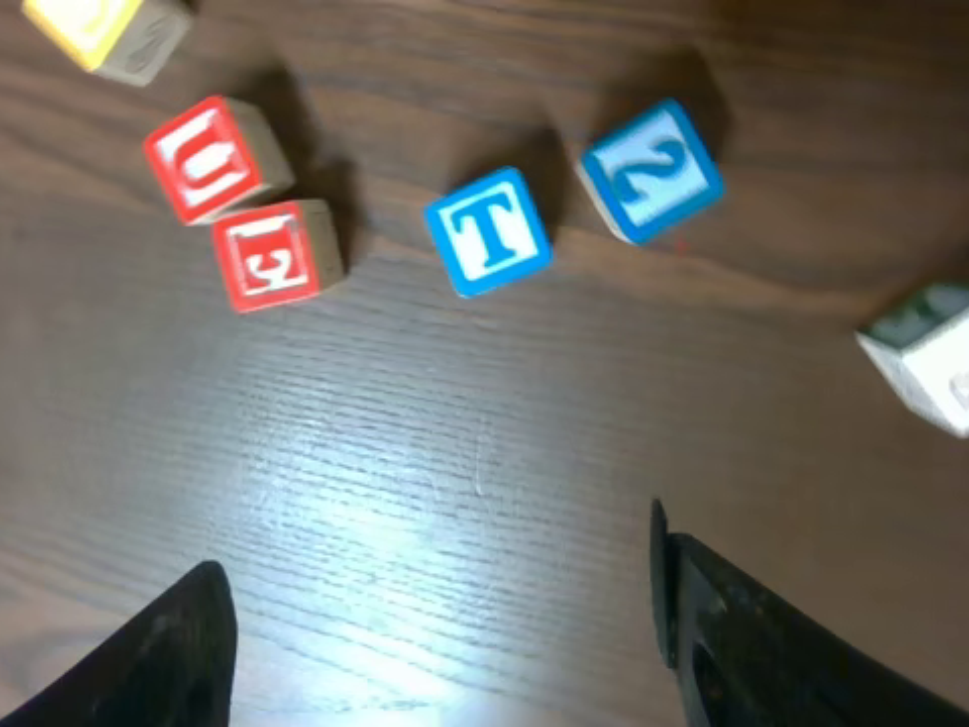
Q: Is 4 inches more than the distance from the fingertips to the pale yellow-faced cube seen at (120, 37)?
A: No.
